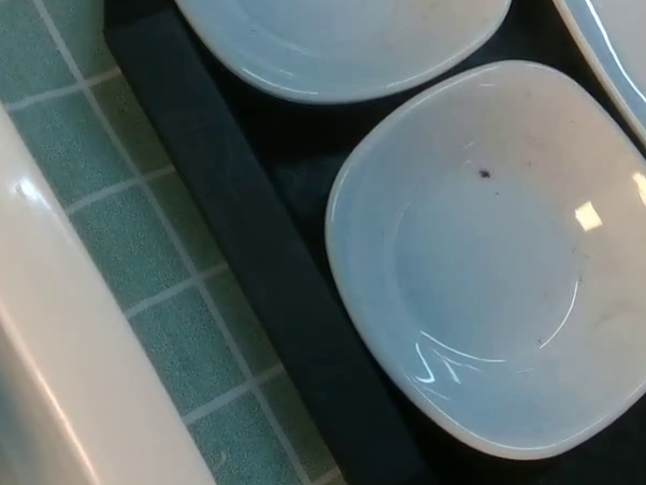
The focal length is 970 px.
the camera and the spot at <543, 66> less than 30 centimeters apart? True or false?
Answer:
False
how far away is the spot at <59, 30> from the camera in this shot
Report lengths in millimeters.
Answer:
340 millimeters
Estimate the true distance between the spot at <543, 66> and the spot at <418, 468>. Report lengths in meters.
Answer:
0.153 meters
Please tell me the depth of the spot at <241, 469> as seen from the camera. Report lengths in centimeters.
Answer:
32.0 centimeters
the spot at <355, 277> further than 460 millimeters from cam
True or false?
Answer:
False
